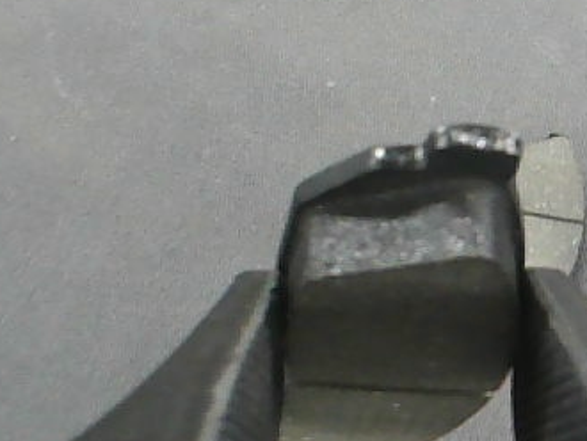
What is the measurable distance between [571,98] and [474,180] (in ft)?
1.187

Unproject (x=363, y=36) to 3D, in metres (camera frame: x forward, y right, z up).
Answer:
(0.483, 0.039, 0.103)

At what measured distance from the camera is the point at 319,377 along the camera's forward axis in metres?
0.125

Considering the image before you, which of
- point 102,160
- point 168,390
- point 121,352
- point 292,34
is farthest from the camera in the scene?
point 292,34

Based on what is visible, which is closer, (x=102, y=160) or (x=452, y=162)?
(x=452, y=162)

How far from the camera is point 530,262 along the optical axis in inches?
14.99

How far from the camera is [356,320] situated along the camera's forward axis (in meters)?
0.117

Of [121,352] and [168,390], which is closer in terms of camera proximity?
[168,390]

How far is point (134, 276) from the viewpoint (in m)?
0.412

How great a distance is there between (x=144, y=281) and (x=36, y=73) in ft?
0.480

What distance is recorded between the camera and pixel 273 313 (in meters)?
0.119

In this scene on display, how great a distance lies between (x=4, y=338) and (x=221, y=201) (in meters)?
0.108

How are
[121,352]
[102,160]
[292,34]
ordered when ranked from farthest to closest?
1. [292,34]
2. [102,160]
3. [121,352]

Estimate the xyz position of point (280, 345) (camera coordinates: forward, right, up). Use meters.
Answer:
(0.123, -0.002, -0.017)

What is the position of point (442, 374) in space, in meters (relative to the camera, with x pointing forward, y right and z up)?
(0.124, 0.021, -0.021)

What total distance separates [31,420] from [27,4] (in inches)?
9.65

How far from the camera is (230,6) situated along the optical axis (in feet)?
1.645

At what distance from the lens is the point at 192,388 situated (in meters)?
0.095

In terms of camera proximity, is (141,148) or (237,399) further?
(141,148)

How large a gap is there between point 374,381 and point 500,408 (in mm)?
255

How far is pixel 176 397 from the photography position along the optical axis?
0.093 meters

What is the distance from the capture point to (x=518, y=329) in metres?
0.119
